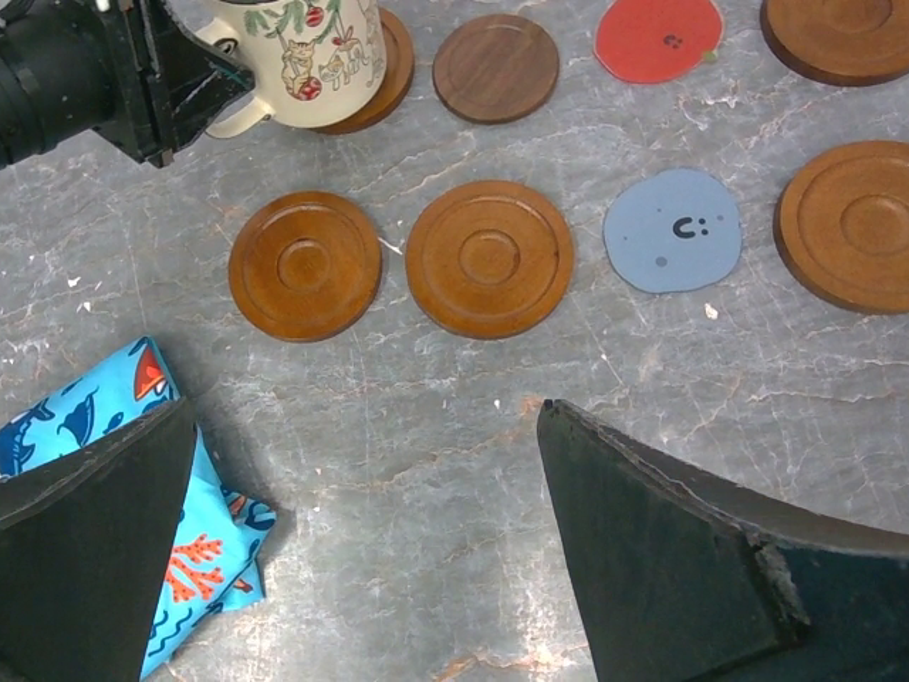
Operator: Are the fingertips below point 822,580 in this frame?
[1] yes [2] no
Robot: [2]
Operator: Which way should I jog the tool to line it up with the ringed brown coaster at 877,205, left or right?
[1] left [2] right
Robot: [2]
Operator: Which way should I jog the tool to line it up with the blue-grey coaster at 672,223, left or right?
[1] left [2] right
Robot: [2]
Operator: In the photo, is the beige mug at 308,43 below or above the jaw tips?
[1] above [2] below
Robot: [1]
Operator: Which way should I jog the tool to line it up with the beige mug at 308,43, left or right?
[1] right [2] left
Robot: [2]
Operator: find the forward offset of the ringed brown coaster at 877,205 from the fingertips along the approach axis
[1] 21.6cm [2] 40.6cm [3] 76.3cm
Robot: [1]
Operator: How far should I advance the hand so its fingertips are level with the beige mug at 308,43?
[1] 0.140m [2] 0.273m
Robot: [2]
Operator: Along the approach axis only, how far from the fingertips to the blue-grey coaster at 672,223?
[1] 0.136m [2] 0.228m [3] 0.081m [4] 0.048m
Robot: [2]
